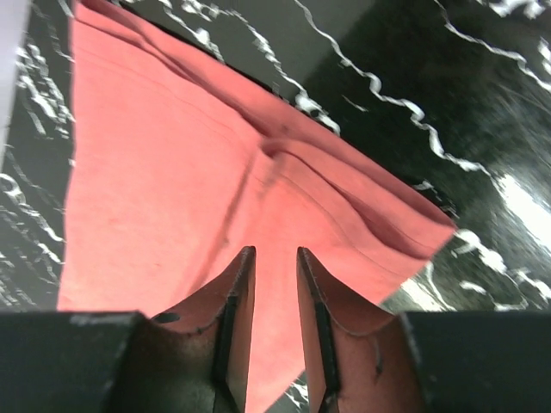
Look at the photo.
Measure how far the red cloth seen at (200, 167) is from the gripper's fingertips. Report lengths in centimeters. 9.6 centimeters.
